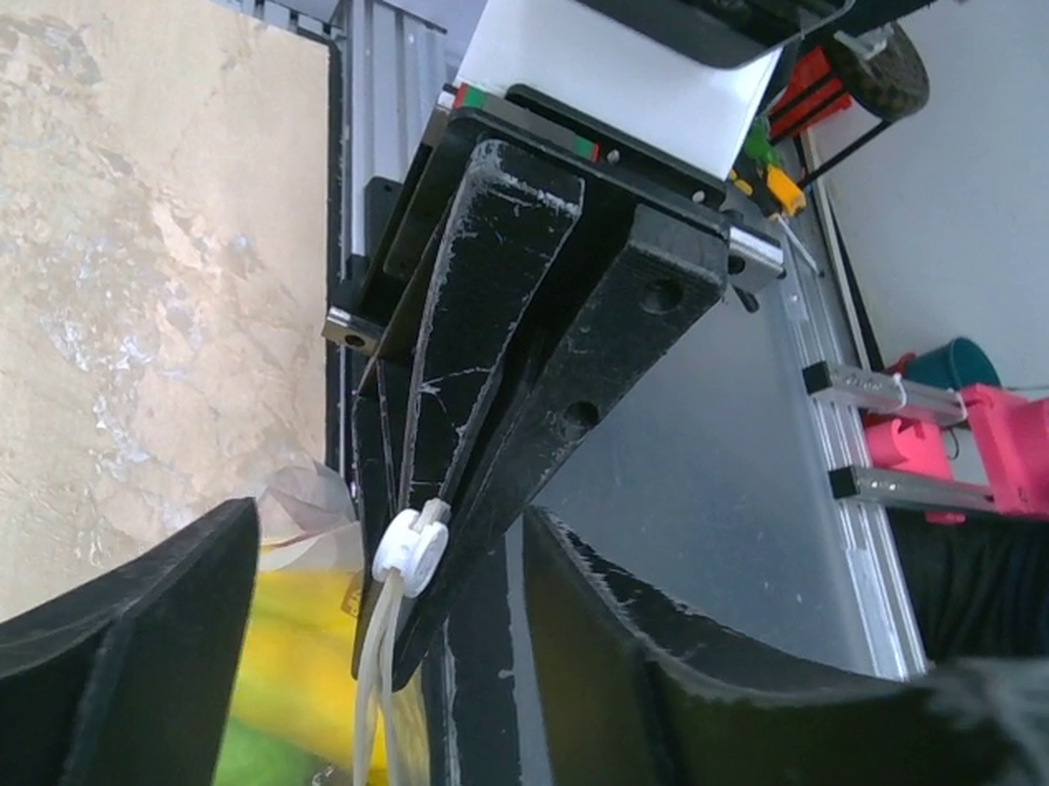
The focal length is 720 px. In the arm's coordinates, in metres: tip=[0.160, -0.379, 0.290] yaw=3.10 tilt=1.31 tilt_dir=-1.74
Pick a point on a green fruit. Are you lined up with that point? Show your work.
Green fruit: at (261, 755)
Going straight down, the gripper lands at: (382, 521)
Gap right in the picture ~ 0.008 m (measured in the arm's xy plane; from this camera angle, the point appears left of the landing spot)
Gap up in the picture ~ -0.047 m
Picture right, in the arm's axes = (cos(yaw), sin(yaw)) = (cos(3.10), sin(3.10)) = (-0.999, 0.042)
Picture up, in the arm's axes = (-sin(yaw), cos(yaw)) = (-0.042, -0.999)
Move = gap right * picture right + gap up * picture up = 0.008 * (-0.999, 0.042) + (-0.047) * (-0.042, -0.999) = (-0.006, 0.047) m
New position = tip + move = (0.160, -0.379) + (-0.006, 0.047) = (0.154, -0.332) m
Length of the move = sqrt((-0.006)**2 + 0.047**2) = 0.047 m
Lined up (within 0.02 m)? 0.047 >= 0.02, so no
